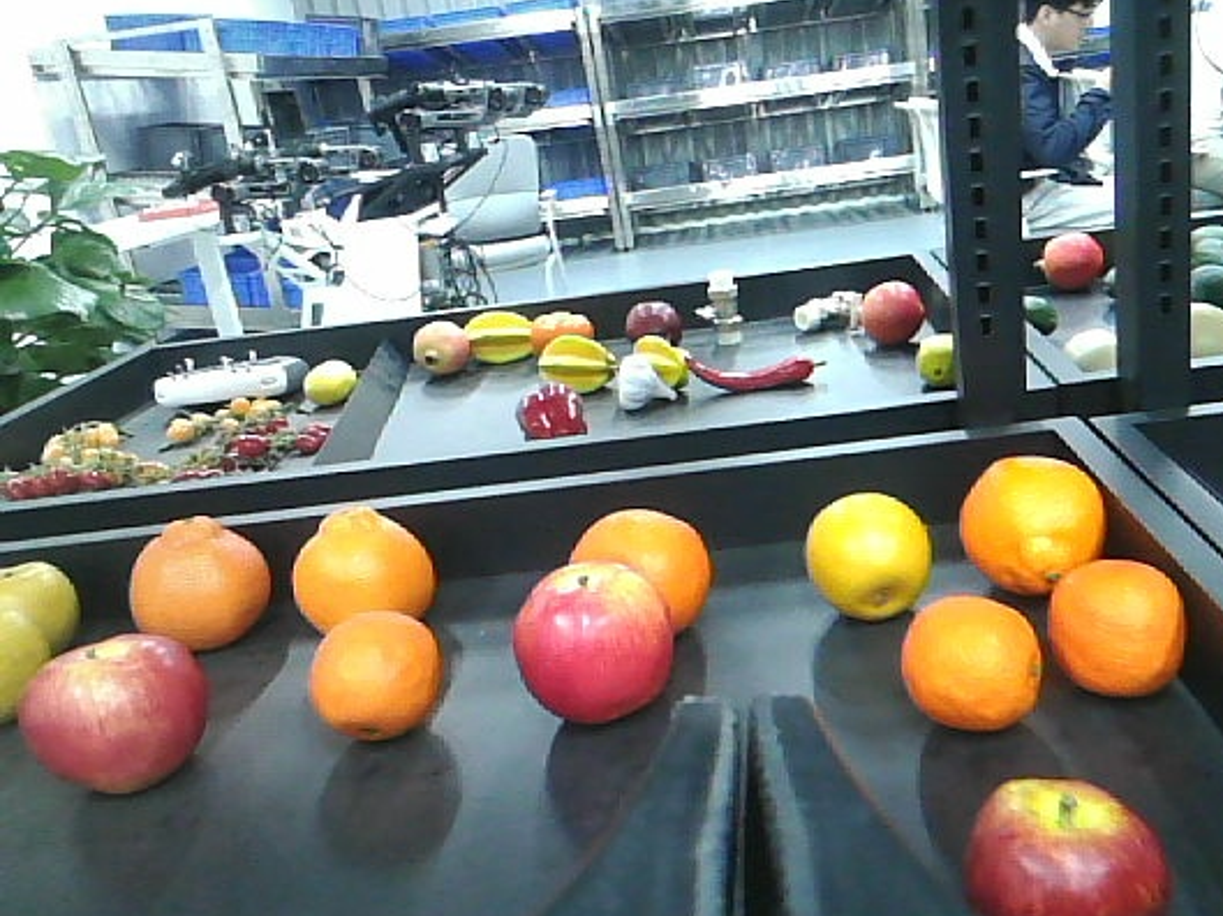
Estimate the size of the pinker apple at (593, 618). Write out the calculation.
Actual size ≈ 9.4 cm
Edge pixels: (593, 563), (593, 722)
Size in pixels = 722 − 563 = 159 px
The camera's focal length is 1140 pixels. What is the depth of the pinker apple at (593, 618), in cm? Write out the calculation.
Depth = focal length × actual size / size in pixels = 1140 × 9.4 / 159 = 67.4 cm
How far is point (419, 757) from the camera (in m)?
0.68
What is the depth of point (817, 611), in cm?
79.6
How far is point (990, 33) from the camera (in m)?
0.81
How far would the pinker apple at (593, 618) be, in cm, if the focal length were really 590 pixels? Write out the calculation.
Depth = focal length × actual size / size in pixels = 590 × 9.4 / 159 = 34.9 cm
